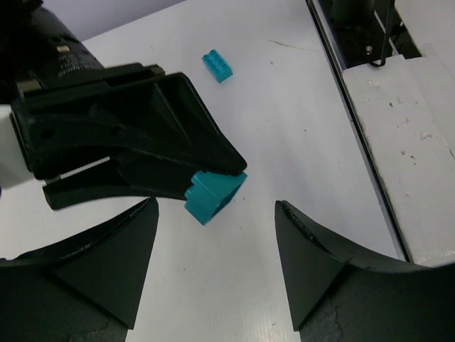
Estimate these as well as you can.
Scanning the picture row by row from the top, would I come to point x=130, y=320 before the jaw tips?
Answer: No.
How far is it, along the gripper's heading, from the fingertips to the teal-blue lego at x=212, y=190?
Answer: Roughly 1.6 centimetres.
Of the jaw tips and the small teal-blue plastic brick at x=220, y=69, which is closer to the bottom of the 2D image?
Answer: The jaw tips are nearer the bottom of the 2D image than the small teal-blue plastic brick at x=220, y=69.
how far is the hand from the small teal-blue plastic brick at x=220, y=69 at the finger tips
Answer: 41.4 centimetres away.
